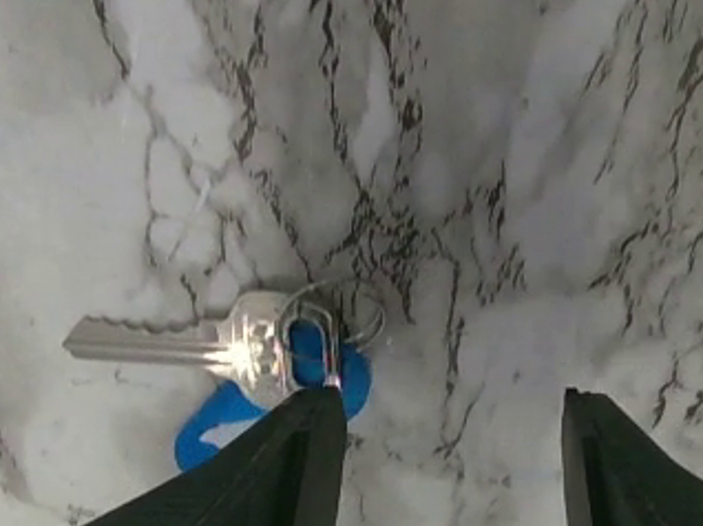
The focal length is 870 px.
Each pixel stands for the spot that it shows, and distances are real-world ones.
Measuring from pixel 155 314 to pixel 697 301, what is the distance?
99mm

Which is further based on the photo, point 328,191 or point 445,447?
point 445,447

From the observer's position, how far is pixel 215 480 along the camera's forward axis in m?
0.10

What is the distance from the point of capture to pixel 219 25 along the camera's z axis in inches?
5.52

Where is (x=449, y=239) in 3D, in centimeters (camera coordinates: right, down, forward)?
(1.7, -0.4, 15.0)

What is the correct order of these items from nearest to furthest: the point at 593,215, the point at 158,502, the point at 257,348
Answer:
the point at 158,502 → the point at 593,215 → the point at 257,348

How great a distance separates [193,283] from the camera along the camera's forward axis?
0.16 meters

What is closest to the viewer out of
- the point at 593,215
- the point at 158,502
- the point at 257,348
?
the point at 158,502

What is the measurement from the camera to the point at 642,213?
14.2 cm

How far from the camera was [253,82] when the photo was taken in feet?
0.47

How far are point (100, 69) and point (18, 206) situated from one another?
0.03 m

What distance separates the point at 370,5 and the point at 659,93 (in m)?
0.05

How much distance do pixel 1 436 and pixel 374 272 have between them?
8.9 cm

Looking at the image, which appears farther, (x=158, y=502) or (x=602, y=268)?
(x=602, y=268)

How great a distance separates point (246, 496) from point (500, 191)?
0.233 feet

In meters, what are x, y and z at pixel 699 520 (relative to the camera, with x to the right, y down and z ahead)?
(0.035, 0.026, 0.082)

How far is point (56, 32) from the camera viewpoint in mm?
146

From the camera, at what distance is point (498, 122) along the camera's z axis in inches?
5.47

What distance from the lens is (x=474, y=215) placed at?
14.7 centimetres

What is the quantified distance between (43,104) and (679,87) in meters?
0.10

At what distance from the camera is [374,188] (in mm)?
148

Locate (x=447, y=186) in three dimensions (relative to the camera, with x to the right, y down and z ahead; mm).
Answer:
(16, -13, 146)

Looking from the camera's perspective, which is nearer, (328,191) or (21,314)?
(328,191)
